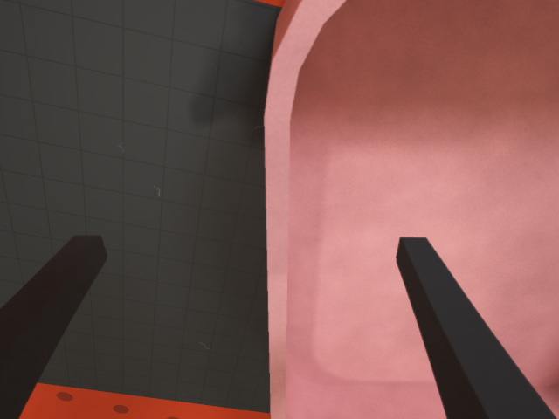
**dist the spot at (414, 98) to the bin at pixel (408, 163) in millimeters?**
28

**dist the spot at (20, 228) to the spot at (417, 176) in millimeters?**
186

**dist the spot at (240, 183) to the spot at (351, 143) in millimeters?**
51

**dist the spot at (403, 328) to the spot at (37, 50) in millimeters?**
216

